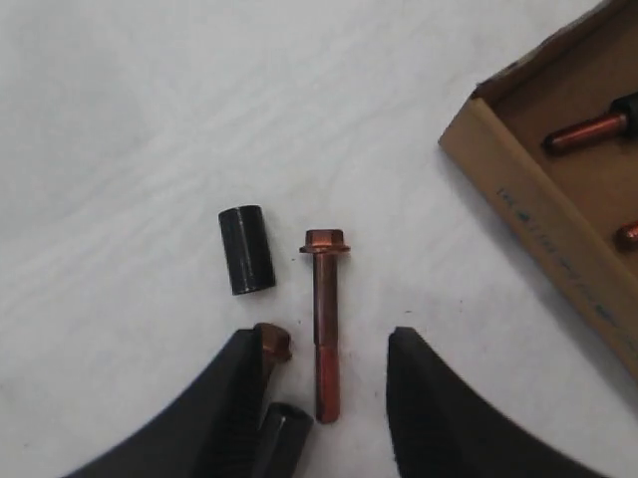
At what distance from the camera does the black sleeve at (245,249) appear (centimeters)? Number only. 19.1
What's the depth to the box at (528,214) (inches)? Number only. 6.7
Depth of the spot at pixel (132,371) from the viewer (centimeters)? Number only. 20.1
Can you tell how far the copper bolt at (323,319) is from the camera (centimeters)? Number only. 19.3
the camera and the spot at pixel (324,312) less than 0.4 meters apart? yes
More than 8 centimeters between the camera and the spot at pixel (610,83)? yes
